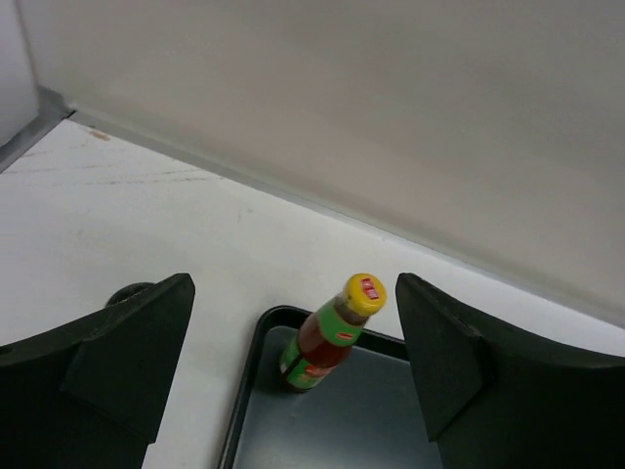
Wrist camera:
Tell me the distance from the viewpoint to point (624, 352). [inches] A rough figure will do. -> Around 25 in
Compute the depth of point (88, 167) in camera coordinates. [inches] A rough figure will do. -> Around 20 in
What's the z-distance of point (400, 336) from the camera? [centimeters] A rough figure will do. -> Around 51 cm
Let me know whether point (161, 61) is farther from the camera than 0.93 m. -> No
